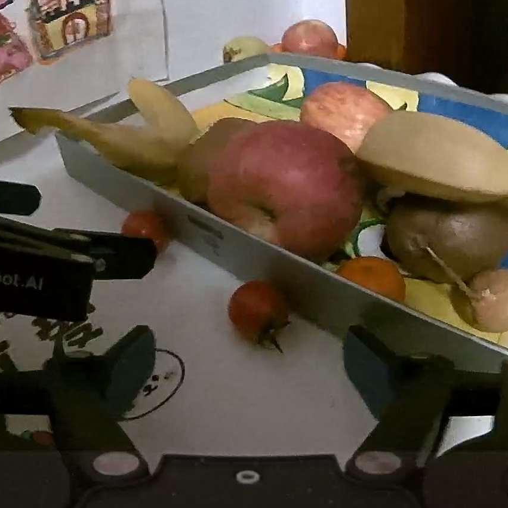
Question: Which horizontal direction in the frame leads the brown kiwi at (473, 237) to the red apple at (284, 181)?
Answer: left

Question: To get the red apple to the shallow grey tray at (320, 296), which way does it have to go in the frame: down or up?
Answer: down

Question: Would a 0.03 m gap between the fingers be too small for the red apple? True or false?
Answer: true

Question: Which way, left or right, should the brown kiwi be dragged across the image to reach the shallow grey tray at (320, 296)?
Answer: left

